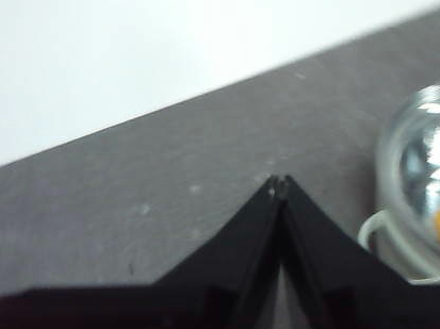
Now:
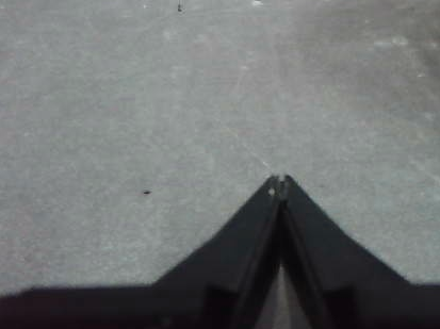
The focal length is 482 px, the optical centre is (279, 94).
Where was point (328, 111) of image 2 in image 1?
out of view
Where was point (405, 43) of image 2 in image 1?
hidden
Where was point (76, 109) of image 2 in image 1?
out of view
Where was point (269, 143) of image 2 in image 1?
out of view
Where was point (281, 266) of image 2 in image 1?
on the gripper
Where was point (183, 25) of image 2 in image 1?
hidden
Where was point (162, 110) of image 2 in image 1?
out of view
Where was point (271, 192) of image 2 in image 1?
on the gripper
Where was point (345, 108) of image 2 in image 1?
out of view
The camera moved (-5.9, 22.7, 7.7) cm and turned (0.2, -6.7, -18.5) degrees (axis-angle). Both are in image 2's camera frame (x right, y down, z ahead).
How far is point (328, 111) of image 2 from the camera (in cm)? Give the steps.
Match in image 1: out of view, so can't triangulate
Estimated depth ~ 34.2 cm
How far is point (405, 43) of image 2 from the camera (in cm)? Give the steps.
Match in image 1: hidden, so can't triangulate
Estimated depth ~ 43.0 cm
